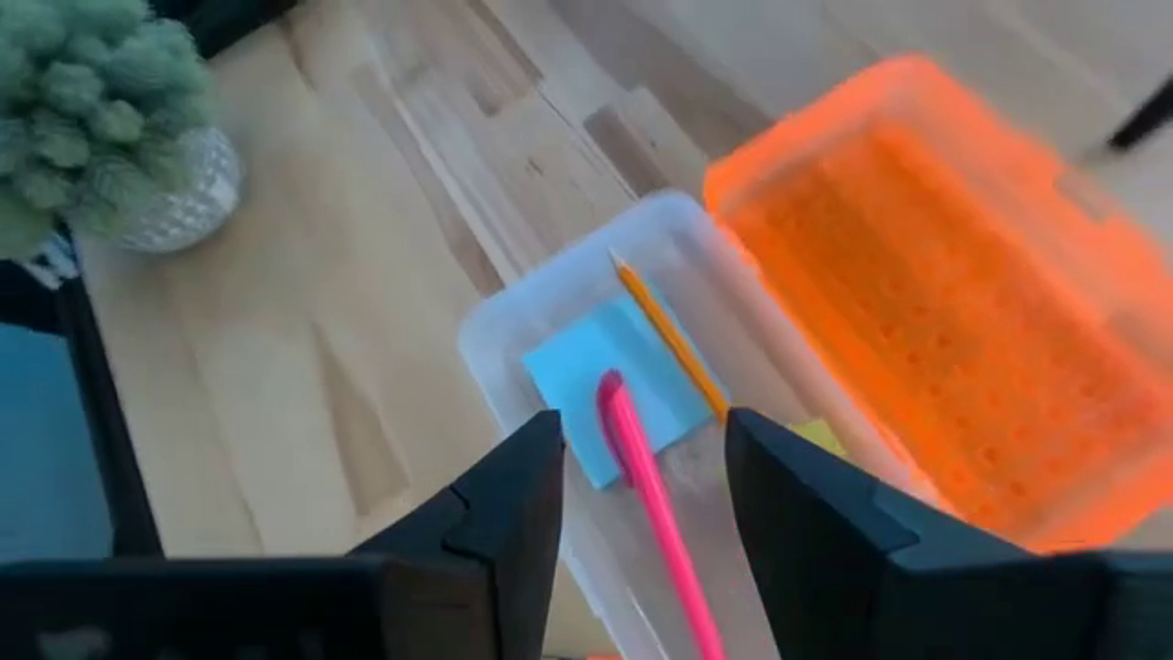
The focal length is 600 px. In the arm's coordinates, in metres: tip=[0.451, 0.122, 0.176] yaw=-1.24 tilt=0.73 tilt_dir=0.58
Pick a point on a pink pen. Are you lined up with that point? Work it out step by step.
Pink pen: at (642, 479)
Going straight down, the gripper lands at: (702, 501)
Gap right in the image ≈ -0.026 m
Gap up in the image ≈ 0.009 m
Image right, in the arm's axes = (cos(yaw), sin(yaw)) = (cos(-1.24), sin(-1.24)) = (0.325, -0.946)
Image up, in the arm's axes = (-sin(yaw), cos(yaw)) = (0.946, 0.325)
Move = gap right × image right + gap up × image up = -0.026 × (0.325, -0.946) + 0.009 × (0.946, 0.325) = (0.000, 0.028) m
Target = tip + move = (0.451, 0.122) + (0.000, 0.028) = (0.451, 0.150) m
Length of the move = √(0.000² + 0.028²) = 0.028 m
Lined up (within 0.02 m)? 0.028 ≥ 0.02, so no
